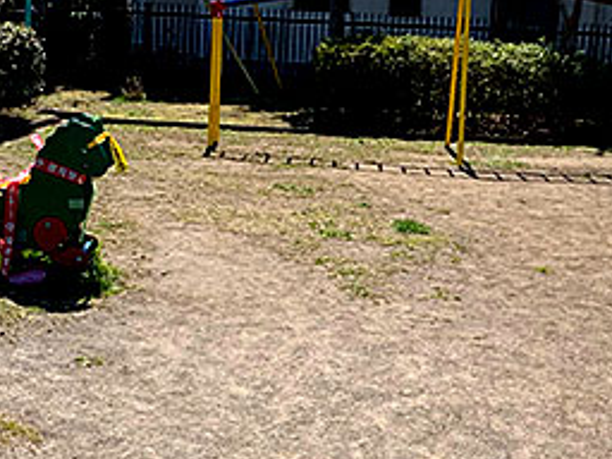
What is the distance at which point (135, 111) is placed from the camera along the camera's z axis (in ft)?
62.7

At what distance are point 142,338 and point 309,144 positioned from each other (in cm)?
993

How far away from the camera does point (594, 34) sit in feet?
71.4

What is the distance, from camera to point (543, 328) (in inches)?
272

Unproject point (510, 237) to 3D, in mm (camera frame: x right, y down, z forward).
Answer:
(1669, 68, 9765)

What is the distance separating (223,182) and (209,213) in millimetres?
1905

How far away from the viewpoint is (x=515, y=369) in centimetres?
607

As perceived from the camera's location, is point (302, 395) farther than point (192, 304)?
No

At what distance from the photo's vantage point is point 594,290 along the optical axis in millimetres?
7988

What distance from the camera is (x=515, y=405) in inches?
216

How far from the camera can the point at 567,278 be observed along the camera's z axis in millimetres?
8327

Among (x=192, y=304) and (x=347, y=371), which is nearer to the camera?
(x=347, y=371)

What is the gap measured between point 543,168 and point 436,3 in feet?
39.2

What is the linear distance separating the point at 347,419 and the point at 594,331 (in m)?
2.31

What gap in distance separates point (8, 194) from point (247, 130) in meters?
10.7

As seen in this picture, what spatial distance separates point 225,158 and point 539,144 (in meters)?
5.86

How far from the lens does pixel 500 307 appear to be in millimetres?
7369

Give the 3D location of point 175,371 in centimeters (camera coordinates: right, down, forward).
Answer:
(-63, 68, 564)

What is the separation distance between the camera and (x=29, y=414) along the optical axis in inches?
193

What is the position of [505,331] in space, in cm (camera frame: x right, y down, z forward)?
(114, 58, 682)
